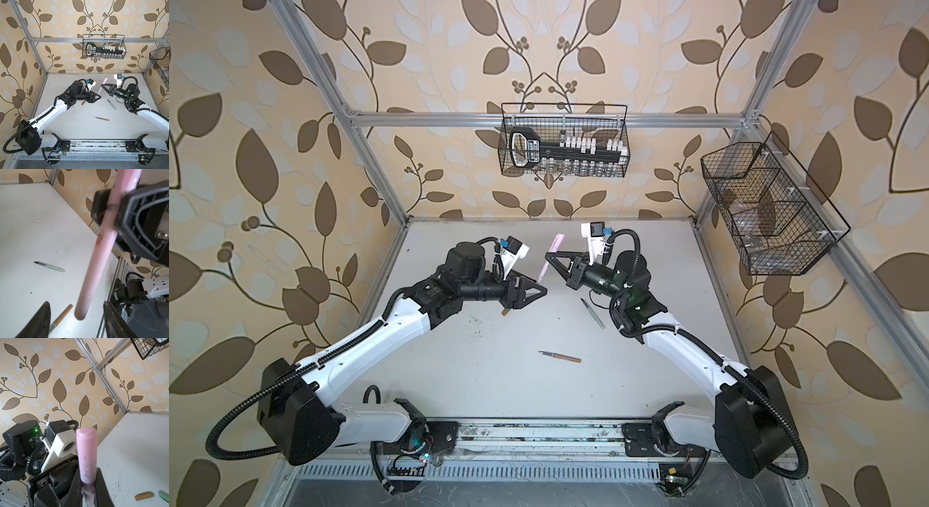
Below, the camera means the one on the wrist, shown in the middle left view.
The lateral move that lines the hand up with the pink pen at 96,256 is 1.3 centimeters to the right.
